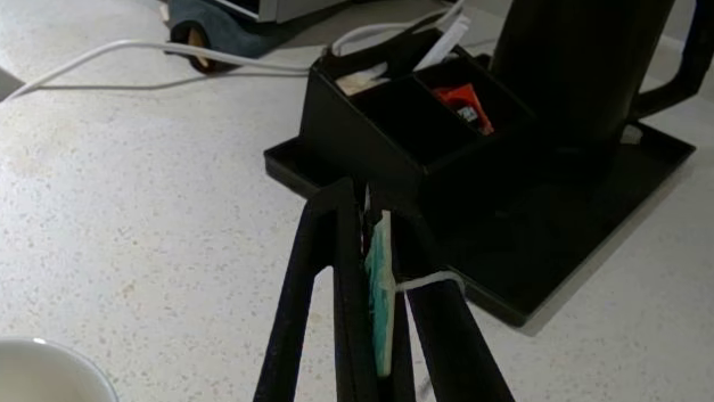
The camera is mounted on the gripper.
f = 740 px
<question>Is the spot at pixel (629, 366) in excess of 1.2 m from the lens?
A: Yes B: No</question>
<answer>B</answer>
<question>The spot at pixel (317, 37) and the spot at pixel (642, 206): which of them is farther from the lens?
A: the spot at pixel (317, 37) B: the spot at pixel (642, 206)</question>
<answer>A</answer>
<question>Determine the distance from the spot at pixel (240, 246) to the spot at pixel (126, 107).
A: 0.424 m B: 0.207 m C: 0.102 m</question>
<answer>B</answer>
<question>What's the range from the camera to the spot at pixel (498, 262)?
A: 0.548 m B: 0.803 m</question>
<answer>A</answer>
<question>I need to know: is the spot at pixel (126, 107) over 1.5 m from the camera?
A: No B: Yes</question>
<answer>A</answer>
